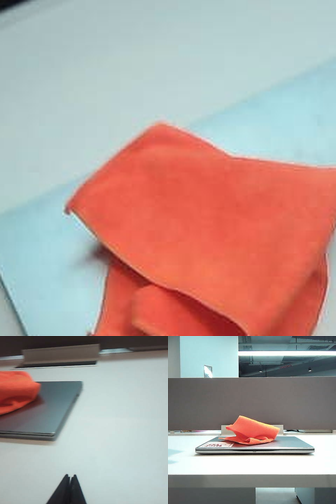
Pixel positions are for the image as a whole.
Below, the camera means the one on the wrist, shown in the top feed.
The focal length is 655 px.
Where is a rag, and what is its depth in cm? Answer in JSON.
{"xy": [221, 246], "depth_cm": 43.7}
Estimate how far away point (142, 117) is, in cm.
55.2
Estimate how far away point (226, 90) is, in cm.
56.0
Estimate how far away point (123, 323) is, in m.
0.45
